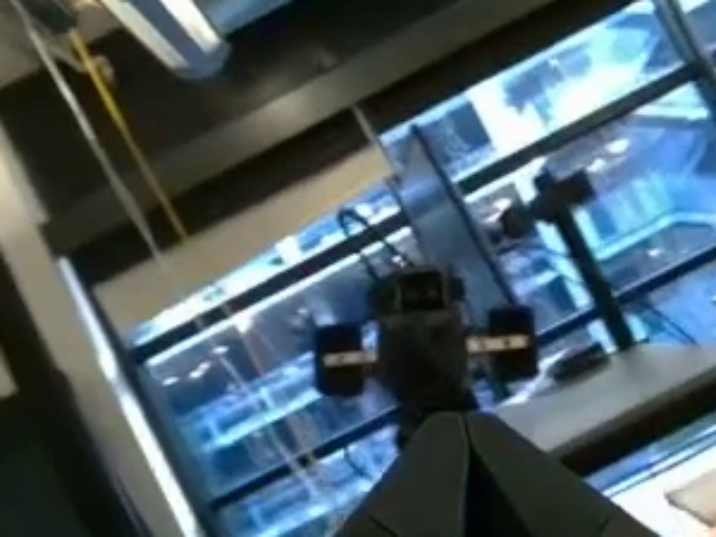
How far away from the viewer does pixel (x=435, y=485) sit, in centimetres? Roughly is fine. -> 8
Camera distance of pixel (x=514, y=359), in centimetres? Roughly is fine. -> 64
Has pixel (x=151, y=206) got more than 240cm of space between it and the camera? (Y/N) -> Y.
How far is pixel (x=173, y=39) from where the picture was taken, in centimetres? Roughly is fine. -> 259
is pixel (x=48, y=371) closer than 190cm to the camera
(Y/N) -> Y.
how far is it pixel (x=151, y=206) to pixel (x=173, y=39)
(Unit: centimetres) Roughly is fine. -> 138
